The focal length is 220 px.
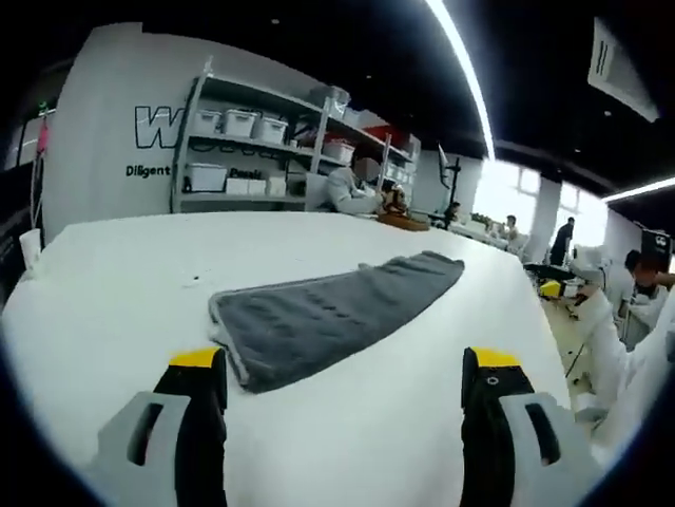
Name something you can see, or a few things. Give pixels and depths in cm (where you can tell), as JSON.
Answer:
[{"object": "grey folded towel", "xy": [327, 315], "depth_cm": 29.5}, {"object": "white table", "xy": [116, 275]}]

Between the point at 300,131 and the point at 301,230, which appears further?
the point at 300,131

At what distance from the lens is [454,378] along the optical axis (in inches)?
8.53

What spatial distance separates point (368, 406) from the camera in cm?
17.3

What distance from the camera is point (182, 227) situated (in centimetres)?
56.8

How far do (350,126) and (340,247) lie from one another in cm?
266.5

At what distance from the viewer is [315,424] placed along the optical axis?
0.478 feet

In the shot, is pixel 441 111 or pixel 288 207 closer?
pixel 288 207

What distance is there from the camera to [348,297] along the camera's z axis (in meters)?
0.355

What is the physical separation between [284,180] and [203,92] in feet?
4.856

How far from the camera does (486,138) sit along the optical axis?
131.14 inches

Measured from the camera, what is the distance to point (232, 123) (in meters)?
1.561

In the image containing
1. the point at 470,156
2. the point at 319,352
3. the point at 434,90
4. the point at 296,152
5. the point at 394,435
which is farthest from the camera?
the point at 470,156

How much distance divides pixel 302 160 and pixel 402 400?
3171 millimetres

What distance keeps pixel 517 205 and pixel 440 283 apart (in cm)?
603.9

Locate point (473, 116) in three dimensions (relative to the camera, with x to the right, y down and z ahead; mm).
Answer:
(2521, -2644, 3164)

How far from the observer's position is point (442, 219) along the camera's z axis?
206.3 centimetres

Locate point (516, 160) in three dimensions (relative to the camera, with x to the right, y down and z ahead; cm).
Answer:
(465.9, -251.4, 423.8)
